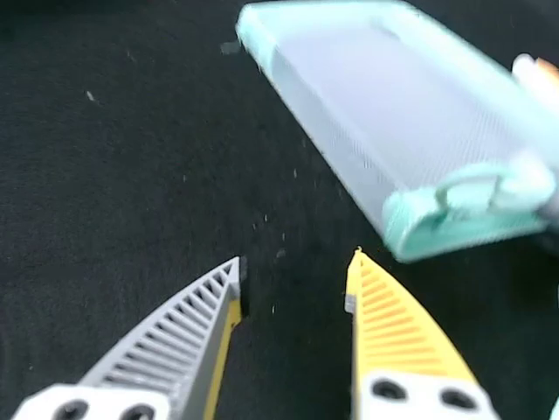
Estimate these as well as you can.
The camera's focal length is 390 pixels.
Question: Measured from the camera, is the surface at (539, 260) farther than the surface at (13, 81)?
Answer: no

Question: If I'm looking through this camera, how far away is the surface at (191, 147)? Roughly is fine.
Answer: ~0.26 m

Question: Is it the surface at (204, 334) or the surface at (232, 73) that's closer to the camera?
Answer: the surface at (204, 334)

